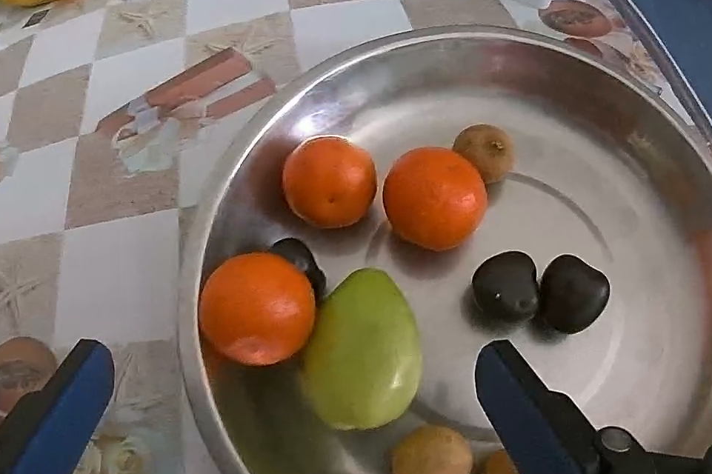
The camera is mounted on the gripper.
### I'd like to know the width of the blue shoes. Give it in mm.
not found

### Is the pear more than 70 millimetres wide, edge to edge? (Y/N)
N

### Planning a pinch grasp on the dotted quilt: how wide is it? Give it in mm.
not visible

